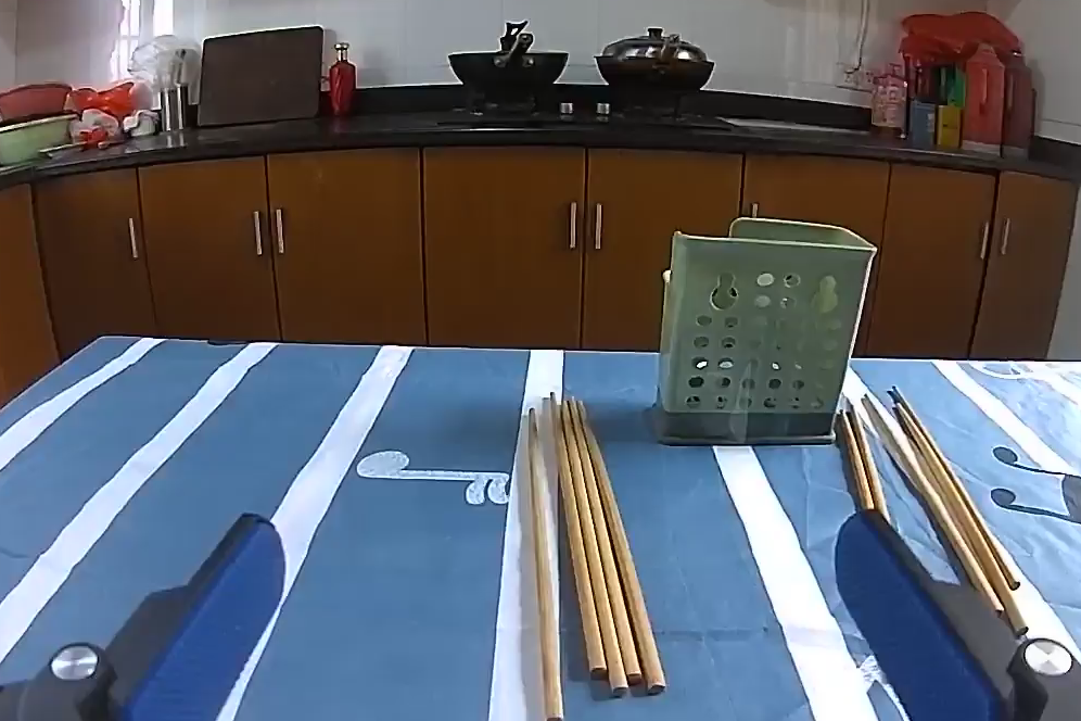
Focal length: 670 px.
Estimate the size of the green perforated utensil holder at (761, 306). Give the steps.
True span: about 15.6 cm
Opposite edges: (757, 443), (773, 220)
Apparent span = sqrt((773 - 757)^2 + (443 - 220)^2) = 224 px
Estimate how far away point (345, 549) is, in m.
0.326
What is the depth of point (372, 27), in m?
1.854
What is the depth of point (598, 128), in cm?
149.4
